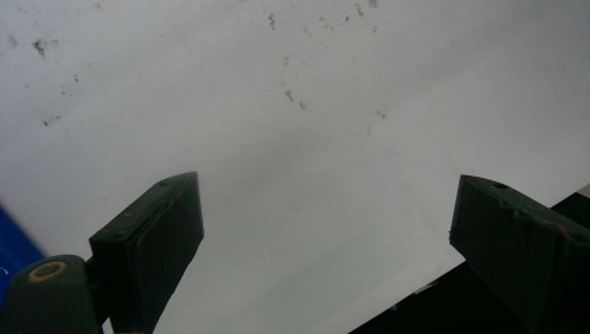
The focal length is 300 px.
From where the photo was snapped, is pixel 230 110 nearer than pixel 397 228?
Yes

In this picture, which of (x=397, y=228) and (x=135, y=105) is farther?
(x=397, y=228)

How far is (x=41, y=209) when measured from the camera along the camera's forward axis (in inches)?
7.21

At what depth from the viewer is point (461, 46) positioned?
0.193m

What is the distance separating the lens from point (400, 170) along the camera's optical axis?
0.203 meters

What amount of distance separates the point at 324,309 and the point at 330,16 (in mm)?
195

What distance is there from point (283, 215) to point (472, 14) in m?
0.177

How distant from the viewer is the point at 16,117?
174 millimetres

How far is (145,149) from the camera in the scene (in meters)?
0.184

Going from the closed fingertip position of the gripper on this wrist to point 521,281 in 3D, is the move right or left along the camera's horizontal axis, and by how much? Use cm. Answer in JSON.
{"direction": "right", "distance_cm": 4.2}

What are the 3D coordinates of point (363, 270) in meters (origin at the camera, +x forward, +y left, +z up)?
(0.211, -0.048, -0.072)

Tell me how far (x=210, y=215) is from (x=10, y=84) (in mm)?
135

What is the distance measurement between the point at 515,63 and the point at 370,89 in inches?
3.94

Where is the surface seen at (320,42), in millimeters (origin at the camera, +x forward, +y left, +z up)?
(185, -16, 77)

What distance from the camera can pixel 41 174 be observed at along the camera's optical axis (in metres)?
0.180

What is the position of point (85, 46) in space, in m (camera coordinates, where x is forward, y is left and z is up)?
(0.172, 0.120, 0.069)

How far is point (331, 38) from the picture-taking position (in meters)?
0.185

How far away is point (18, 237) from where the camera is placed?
0.179m

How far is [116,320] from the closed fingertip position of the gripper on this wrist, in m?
0.073

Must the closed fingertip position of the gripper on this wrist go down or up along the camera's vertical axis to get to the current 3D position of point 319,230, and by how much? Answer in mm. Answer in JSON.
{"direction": "down", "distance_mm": 35}

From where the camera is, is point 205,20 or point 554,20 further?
point 554,20

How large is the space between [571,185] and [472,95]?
0.103 metres

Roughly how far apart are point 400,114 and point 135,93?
0.539 ft

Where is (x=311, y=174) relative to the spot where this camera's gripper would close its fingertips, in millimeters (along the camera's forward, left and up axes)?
(84, -1, 3)

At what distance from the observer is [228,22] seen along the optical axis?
0.584 feet
